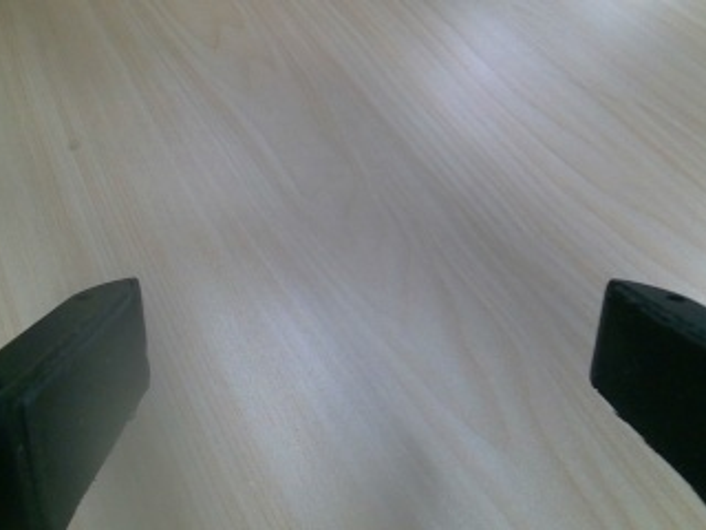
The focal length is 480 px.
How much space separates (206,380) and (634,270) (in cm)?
18.3

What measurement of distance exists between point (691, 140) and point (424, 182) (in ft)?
0.484

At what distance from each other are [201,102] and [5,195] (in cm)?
9.8

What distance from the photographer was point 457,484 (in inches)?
6.35

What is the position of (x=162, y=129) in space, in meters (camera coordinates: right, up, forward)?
(-0.092, 0.065, 0.226)

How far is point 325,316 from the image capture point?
186mm

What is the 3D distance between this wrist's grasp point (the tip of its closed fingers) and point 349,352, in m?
0.072

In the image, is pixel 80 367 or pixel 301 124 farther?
pixel 301 124

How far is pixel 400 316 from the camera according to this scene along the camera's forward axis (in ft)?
0.621

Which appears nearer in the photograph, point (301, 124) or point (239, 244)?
point (239, 244)

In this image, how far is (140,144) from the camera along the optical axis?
220mm

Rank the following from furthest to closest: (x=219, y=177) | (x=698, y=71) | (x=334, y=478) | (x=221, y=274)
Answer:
1. (x=698, y=71)
2. (x=219, y=177)
3. (x=221, y=274)
4. (x=334, y=478)

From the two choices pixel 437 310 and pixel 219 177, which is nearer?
pixel 437 310

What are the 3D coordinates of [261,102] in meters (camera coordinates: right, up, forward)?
(-0.047, 0.082, 0.241)

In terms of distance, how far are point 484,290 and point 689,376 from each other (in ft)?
0.407

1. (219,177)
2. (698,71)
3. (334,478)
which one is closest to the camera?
(334,478)

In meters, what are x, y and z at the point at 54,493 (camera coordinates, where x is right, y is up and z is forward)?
(-0.040, -0.031, 0.061)

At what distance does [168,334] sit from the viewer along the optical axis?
0.176 meters

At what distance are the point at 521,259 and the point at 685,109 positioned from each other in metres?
0.148

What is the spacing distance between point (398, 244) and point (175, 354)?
0.100 metres

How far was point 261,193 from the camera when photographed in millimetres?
213

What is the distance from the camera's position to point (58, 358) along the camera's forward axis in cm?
6.2

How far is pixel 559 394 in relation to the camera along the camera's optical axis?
0.180 metres

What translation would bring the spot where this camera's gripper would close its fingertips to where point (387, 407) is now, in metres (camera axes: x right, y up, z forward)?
(0.010, -0.044, 0.059)

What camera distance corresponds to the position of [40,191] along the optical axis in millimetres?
201

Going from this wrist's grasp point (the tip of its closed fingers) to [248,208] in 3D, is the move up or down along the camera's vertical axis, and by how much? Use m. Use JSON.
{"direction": "up", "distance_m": 0.031}

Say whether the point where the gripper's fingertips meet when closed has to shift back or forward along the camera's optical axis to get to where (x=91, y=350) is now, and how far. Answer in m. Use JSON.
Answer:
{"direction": "back", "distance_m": 0.044}
